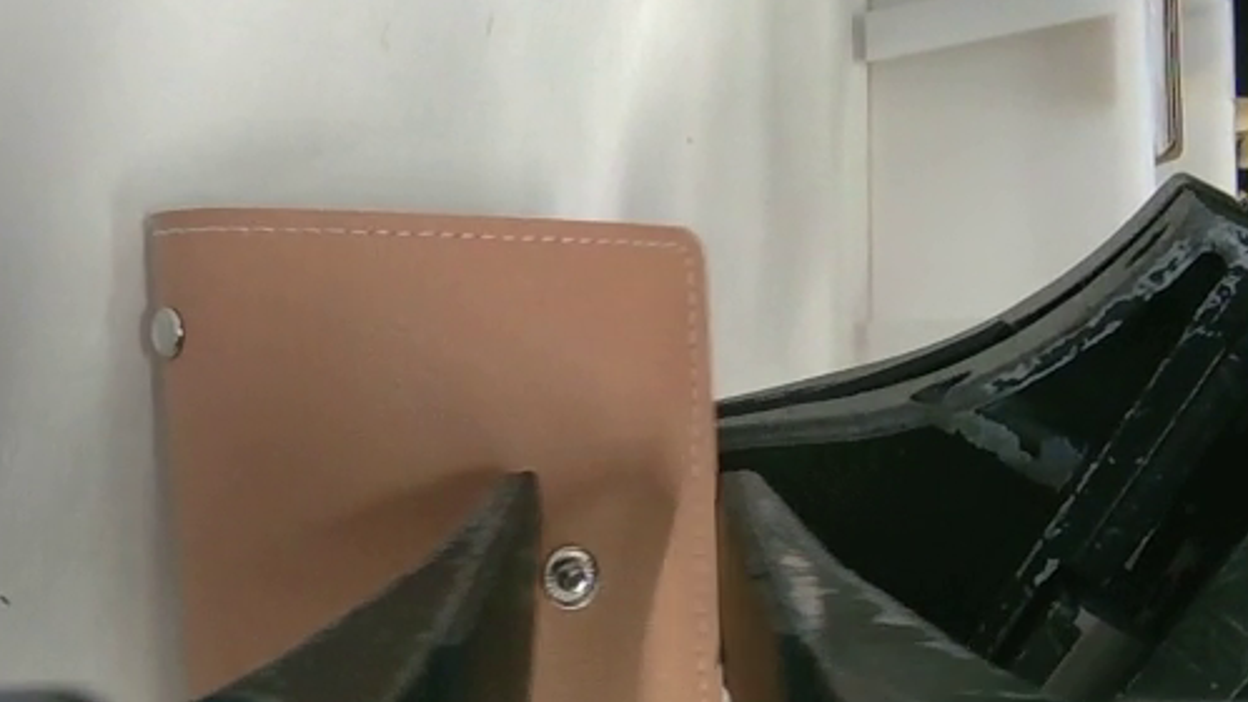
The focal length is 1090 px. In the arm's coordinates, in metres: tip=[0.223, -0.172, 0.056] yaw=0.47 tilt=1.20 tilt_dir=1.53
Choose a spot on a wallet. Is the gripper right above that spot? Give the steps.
Wallet: pixel (407, 357)
Going straight down, the gripper lands at: (393, 488)
Gap right in the picture ≈ -0.022 m
Gap up in the picture ≈ 0.019 m
Picture right, in the arm's axes = (cos(yaw), sin(yaw)) = (cos(0.47), sin(0.47)) = (0.892, 0.453)
Picture up, in the arm's axes = (-sin(yaw), cos(yaw)) = (-0.453, 0.892)
Move = gap right · picture right + gap up · picture up = -0.022 · (0.892, 0.453) + 0.019 · (-0.453, 0.892) = (-0.028, 0.007) m
Target = tip + move = (0.223, -0.172) + (-0.028, 0.007) = (0.195, -0.165) m
Length of the move = √((-0.028)² + 0.007²) = 0.029 m
Lined up (within 0.02 m)? 0.029 ≥ 0.02, so no
